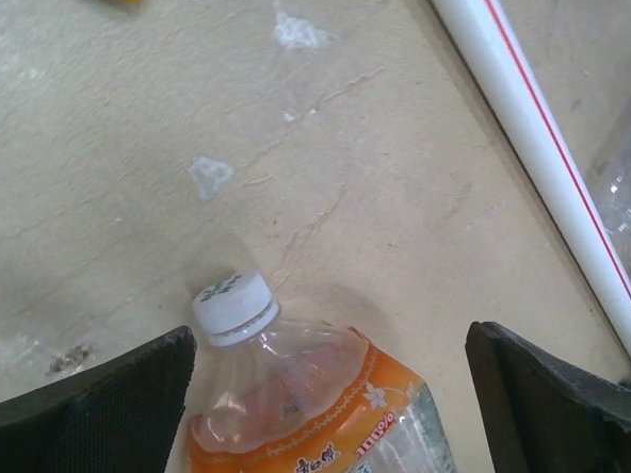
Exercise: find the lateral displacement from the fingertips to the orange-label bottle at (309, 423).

Probably 0.5 inches left.

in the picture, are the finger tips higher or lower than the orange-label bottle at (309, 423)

In the picture, the finger tips appear higher than the orange-label bottle at (309, 423).

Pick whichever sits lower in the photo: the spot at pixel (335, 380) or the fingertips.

The spot at pixel (335, 380) is lower in the photo.

